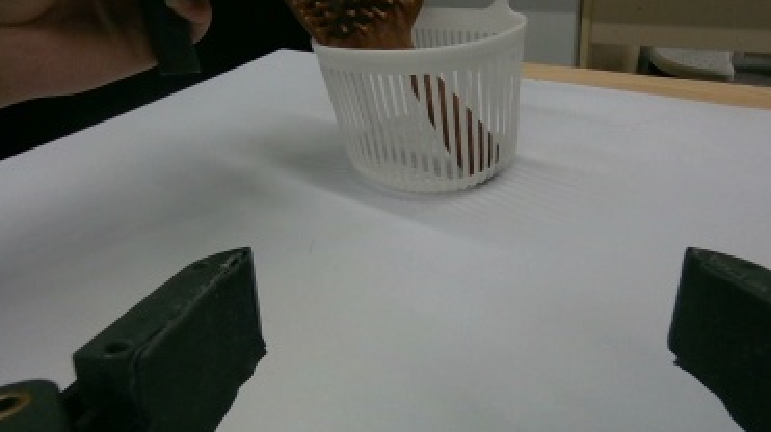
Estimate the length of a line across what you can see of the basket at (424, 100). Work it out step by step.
Real span ~ 11.9 cm
Edge pixels: (340, 130), (518, 76)
Apparent span = sqrt((518 - 340)**2 + (130 - 76)**2) = 186 px
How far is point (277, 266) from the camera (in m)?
0.264
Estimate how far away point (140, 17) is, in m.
0.265
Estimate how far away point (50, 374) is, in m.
0.220
